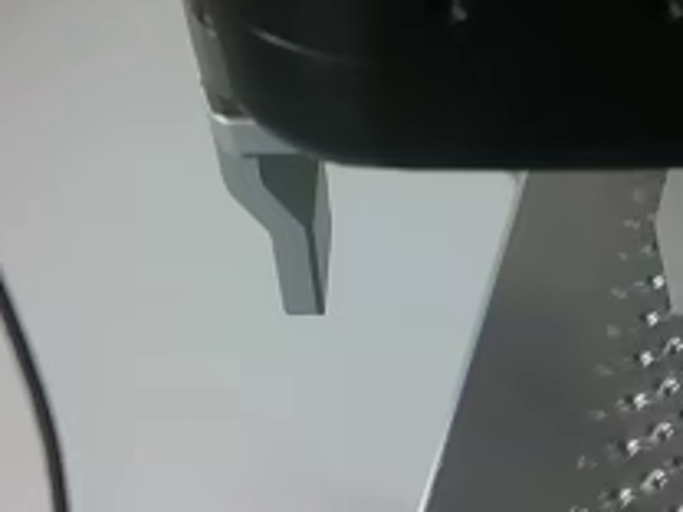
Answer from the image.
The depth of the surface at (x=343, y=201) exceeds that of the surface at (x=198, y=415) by 7 cm.
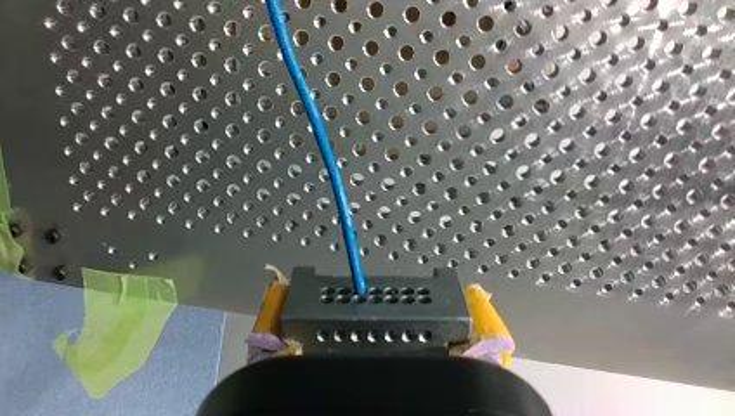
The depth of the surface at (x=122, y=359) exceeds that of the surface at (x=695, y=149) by 8 cm.
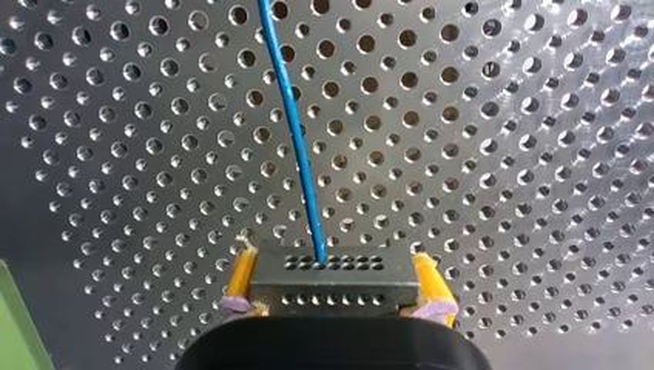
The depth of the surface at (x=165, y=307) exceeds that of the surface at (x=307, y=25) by 8 cm.
